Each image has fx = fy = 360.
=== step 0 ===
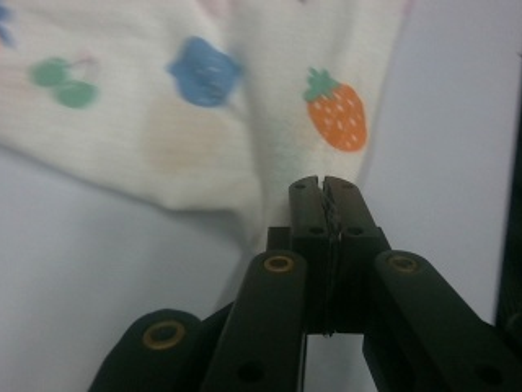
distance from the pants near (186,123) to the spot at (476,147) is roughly 10.9 centimeters
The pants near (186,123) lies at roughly 13.1 centimeters from the camera.
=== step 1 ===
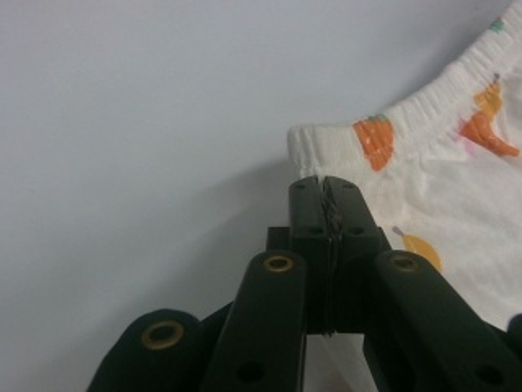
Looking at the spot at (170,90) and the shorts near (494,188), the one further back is the spot at (170,90).
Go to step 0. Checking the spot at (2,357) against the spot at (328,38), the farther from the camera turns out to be the spot at (328,38).
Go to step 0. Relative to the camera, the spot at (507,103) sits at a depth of 13.4 centimeters.
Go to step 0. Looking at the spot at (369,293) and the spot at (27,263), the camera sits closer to the spot at (369,293).
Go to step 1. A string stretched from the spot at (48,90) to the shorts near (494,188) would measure 19.6 centimeters.
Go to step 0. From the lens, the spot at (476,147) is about 12.7 centimeters away.
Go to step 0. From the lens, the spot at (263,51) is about 12.5 centimeters away.
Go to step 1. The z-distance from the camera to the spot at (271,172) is 15.0 centimeters.
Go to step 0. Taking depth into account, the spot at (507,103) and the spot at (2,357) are 19.4 centimeters apart.
